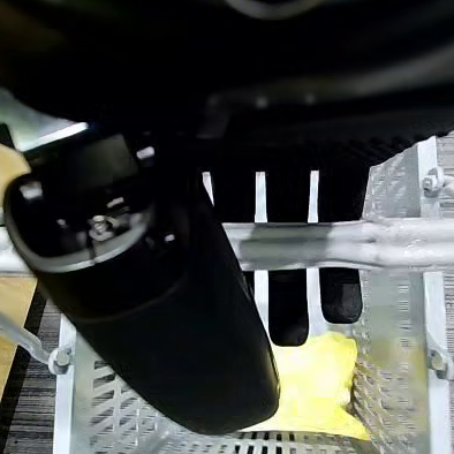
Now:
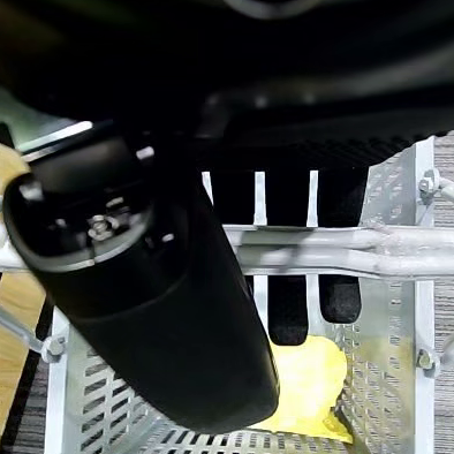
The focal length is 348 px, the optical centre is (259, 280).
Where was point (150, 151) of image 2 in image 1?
on the gripper
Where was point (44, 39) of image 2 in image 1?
on the gripper
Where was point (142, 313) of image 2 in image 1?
on the gripper
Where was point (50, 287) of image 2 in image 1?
on the gripper
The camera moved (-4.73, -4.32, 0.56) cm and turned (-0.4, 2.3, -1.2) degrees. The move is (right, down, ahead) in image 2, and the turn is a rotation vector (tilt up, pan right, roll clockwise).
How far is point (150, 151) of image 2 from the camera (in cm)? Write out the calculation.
Match in image 1: it moves with the camera, so can't triangulate
Depth ≈ 5.5 cm
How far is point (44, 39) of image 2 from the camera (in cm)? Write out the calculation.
Match in image 1: it moves with the camera, so can't triangulate
Depth ≈ 4.2 cm
